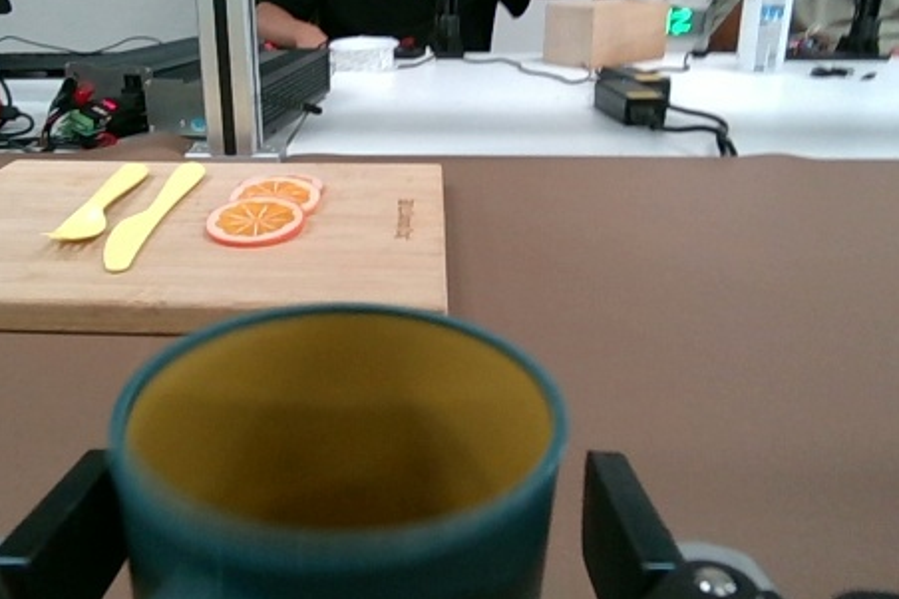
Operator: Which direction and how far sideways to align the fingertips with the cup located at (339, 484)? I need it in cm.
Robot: 0.4 left
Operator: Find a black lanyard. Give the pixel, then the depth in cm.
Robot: black lanyard not visible
